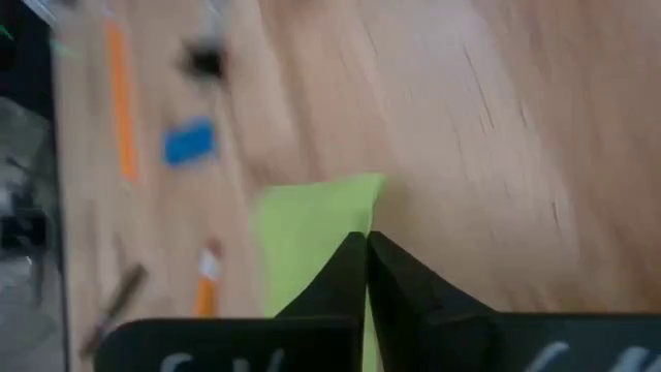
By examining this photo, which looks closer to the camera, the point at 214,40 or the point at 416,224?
the point at 416,224

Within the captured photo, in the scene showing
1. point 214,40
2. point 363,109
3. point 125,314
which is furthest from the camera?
point 125,314

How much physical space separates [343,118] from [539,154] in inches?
3.38

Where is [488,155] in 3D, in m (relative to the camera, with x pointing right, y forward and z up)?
(0.054, 0.120, 0.011)

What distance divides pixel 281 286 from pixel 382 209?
70mm

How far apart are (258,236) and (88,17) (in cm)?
48.3

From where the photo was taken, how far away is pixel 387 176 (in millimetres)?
143

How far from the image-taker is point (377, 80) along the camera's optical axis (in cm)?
15.3

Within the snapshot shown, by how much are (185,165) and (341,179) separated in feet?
0.487

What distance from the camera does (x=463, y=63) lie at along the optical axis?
0.423ft

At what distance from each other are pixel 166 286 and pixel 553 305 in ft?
0.800

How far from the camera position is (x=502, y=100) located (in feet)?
0.389

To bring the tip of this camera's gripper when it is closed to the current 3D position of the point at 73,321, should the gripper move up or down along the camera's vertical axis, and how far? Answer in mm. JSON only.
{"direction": "down", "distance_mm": 113}

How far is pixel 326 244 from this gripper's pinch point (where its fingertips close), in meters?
0.050

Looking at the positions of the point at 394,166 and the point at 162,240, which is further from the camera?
the point at 162,240

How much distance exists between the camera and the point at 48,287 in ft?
1.063

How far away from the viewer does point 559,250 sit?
10.3 cm

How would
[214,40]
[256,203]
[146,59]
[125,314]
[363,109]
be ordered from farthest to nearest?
1. [146,59]
2. [125,314]
3. [214,40]
4. [256,203]
5. [363,109]

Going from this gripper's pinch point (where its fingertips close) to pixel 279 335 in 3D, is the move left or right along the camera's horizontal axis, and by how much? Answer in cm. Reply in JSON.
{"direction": "left", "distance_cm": 1.7}

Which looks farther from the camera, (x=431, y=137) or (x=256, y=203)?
(x=256, y=203)

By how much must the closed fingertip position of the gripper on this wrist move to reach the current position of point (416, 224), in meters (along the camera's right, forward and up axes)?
(0.021, 0.024, 0.004)

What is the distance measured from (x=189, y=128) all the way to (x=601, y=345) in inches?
10.45

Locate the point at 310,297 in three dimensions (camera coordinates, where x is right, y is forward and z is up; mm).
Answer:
(-5, 64, -21)

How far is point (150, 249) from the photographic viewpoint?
10.60 inches

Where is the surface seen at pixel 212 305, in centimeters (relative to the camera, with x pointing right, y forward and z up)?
(-7.9, 20.9, -7.4)

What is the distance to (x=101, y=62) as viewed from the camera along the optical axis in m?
0.403

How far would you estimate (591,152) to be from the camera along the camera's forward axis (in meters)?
0.101
